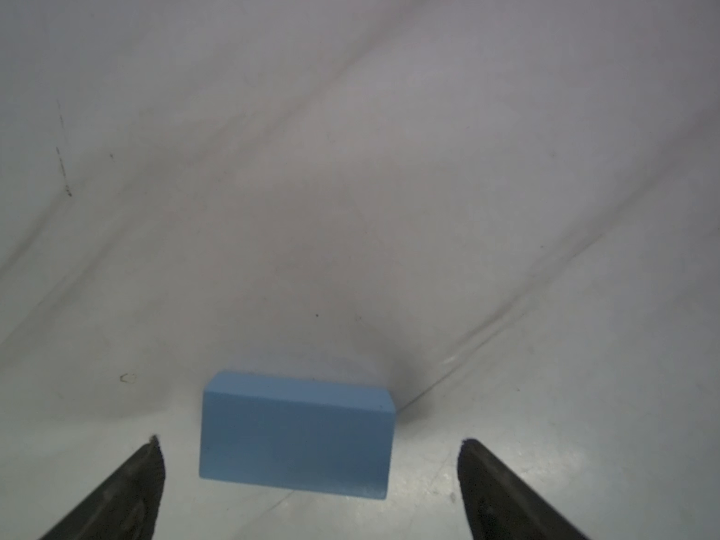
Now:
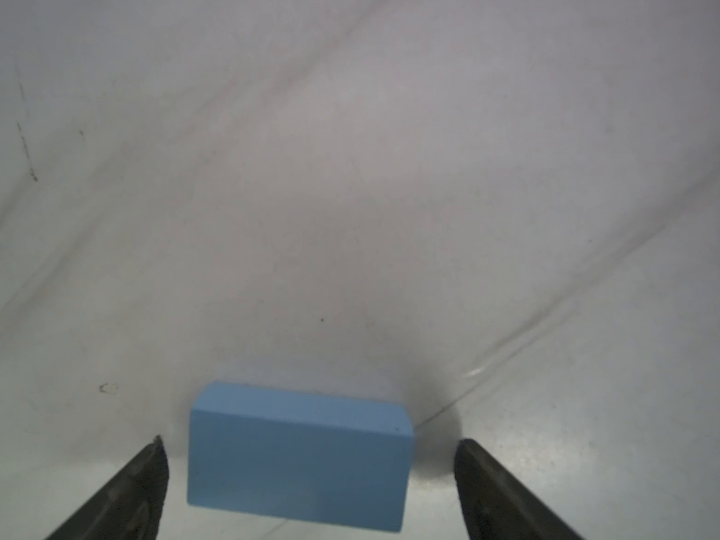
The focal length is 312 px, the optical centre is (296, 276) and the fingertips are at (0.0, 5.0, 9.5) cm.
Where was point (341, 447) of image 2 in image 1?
[333, 422]
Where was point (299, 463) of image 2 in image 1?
[296, 438]
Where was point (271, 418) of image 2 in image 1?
[273, 398]
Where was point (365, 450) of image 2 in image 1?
[353, 424]
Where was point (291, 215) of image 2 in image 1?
[291, 225]
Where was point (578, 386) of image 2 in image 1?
[538, 372]
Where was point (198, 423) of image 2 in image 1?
[210, 405]
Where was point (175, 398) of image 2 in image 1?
[187, 385]
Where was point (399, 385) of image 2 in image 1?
[384, 372]
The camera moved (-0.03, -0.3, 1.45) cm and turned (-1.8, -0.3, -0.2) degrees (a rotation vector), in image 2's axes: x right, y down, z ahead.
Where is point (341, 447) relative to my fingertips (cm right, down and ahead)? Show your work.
Match in image 1: (333, 422)
Lens distortion: small
Without the rotation = (333, 422) rotated by (1.8, 0.3, 0.2) degrees = (334, 410)
Shift in y = 410 - 447 = -37 px
Pixels from centre = 410 - 276 = 134 px
Depth = (focal length * move down - pixels from centre * move ahead) / shift = (312 * (-0.3) - 134 * 1.45) / (-37) = (-93.6 - 194.3) / (-37) = -287.9 / (-37) = 7.8 cm
Right of the camera ≈ 1.1 cm
Down from the camera ≈ 4.0 cm
Offset = (right, down, depth) - fingertips = (1.1, 4.0, 7.8) - (0.0, 5.0, 9.5) = (1.1, -1.0, -1.7) cm
Between the fingers? maybe
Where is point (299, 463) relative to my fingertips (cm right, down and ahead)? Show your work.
Match in image 1: (296, 438)
Lens distortion: small
Without the rotation = (296, 438) rotated by (1.8, 0.3, 0.2) degrees = (297, 426)
Shift in y = 426 - 463 = -37 px
Pixels from centre = 426 - 276 = 150 px
Depth = (focal length * move down - pixels from centre * move ahead) / shift = (312 * (-0.3) - 150 * 1.45) / (-37) = (-93.6 - 217.5) / (-37) = -311.1 / (-37) = 8.4 cm
Right of the camera ≈ 0.1 cm
Down from the camera ≈ 4.7 cm
Offset = (right, down, depth) - fingertips = (0.1, 4.7, 8.4) - (0.0, 5.0, 9.5) = (0.1, -0.3, -1.1) cm
Between the fingers? yes
